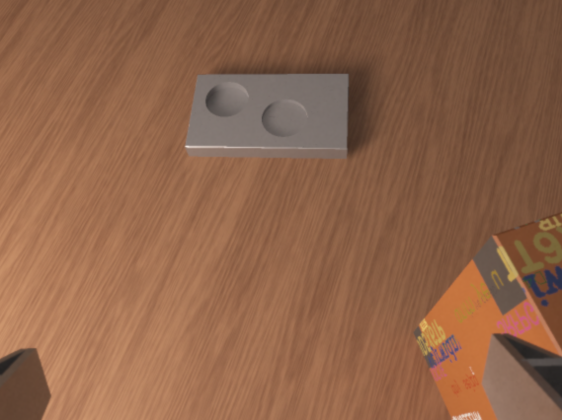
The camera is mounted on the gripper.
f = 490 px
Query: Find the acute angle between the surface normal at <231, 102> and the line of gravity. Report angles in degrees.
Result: 0 deg
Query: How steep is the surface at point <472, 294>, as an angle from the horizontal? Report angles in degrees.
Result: 90 deg
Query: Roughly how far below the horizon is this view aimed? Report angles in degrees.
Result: 63 deg
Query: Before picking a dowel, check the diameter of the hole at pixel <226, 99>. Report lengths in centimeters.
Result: 3.2 cm
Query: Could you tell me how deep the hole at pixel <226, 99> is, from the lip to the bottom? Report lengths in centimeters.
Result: 0.6 cm
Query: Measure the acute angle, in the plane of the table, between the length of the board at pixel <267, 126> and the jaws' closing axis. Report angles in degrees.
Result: 6 deg
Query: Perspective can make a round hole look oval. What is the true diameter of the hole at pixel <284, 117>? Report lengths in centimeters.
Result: 3.2 cm
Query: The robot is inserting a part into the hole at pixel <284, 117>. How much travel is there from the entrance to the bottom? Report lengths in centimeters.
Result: 0.3 cm
